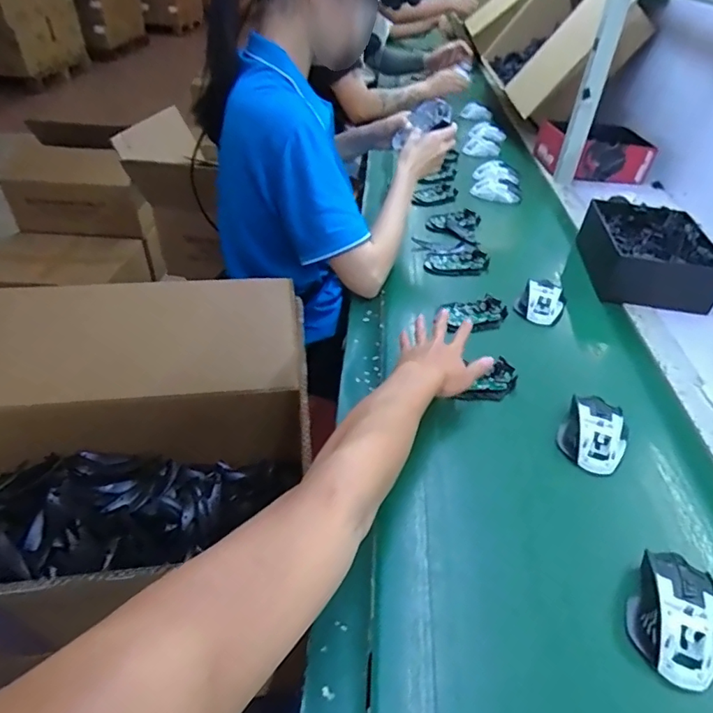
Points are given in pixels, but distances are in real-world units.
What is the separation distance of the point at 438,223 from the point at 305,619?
2.823 ft

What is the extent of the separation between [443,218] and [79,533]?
84.9 cm

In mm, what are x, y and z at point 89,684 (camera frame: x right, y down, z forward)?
(-108, 132, 202)

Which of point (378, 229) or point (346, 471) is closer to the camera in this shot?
point (346, 471)

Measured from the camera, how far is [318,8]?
30.27 inches

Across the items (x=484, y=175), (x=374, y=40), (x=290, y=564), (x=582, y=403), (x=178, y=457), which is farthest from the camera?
(x=374, y=40)

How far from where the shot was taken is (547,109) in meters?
1.366

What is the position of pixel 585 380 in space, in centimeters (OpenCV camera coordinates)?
(31.6, 3.4, 69.6)

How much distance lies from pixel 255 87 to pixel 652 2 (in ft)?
4.172

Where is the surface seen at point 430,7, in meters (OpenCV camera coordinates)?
(0.322, -1.517, 2.231)

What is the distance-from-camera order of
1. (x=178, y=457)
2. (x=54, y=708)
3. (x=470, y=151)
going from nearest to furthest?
(x=54, y=708) < (x=178, y=457) < (x=470, y=151)

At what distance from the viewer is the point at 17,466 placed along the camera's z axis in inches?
29.99

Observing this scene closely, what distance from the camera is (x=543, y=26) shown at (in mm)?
1753

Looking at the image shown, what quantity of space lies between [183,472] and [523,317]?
608 mm

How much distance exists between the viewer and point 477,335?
0.754 meters

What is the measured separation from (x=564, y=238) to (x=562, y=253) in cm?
7.0

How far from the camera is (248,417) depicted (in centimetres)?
88.5

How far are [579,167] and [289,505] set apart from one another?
4.074 ft

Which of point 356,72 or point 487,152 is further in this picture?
point 356,72

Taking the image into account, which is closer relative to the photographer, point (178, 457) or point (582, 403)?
point (582, 403)

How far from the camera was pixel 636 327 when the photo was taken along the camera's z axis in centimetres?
80.6

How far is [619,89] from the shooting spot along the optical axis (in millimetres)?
1459

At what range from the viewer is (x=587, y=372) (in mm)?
712
